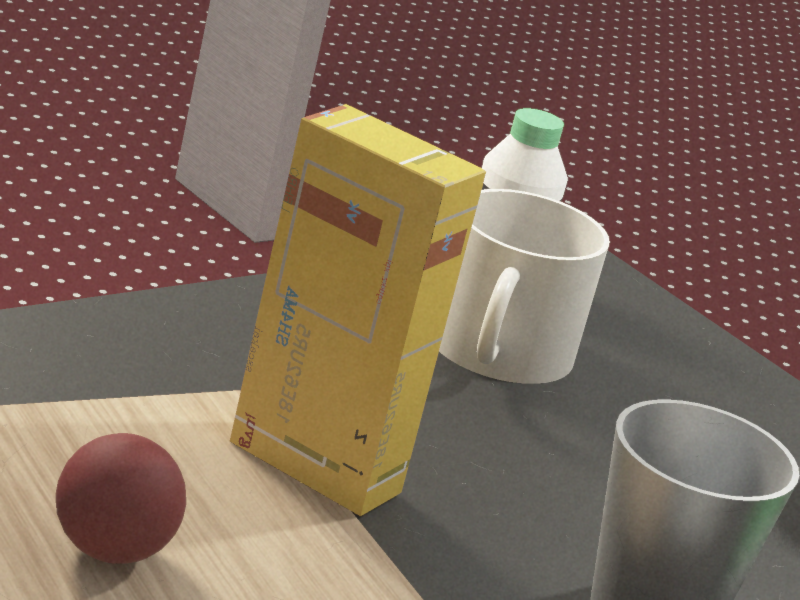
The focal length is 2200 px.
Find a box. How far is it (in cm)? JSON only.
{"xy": [354, 305], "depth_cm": 105.8}
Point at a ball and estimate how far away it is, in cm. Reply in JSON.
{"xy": [121, 498], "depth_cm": 97.1}
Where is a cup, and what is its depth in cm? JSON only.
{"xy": [680, 520], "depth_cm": 100.1}
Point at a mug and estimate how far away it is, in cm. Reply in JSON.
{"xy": [522, 291], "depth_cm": 123.4}
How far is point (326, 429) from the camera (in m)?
1.087
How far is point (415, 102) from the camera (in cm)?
349.1
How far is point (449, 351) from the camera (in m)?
1.266
